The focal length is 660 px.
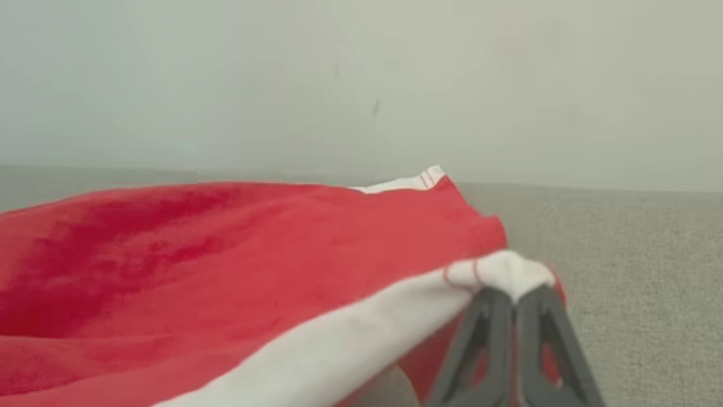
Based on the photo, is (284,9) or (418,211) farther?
(284,9)

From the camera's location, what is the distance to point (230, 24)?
661 millimetres

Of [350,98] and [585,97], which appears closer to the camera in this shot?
[585,97]

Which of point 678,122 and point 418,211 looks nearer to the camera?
point 418,211

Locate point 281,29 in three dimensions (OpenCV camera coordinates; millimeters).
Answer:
(-66, -153, 644)

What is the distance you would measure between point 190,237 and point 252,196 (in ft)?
0.17

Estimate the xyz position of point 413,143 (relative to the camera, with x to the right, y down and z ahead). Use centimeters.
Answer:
(5.0, -5.7, 64.4)

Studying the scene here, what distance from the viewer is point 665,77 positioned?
52.8cm

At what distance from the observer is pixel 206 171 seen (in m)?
0.74

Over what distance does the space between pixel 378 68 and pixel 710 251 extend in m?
0.35

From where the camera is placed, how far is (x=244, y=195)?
42.4 cm

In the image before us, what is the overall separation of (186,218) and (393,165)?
287mm

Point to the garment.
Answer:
(86, 332)

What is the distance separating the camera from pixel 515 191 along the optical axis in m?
0.50

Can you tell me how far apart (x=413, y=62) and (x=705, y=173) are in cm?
28.2

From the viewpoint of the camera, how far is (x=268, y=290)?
1.133ft

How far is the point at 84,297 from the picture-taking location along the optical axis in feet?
1.14

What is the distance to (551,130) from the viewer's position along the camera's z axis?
1.921ft
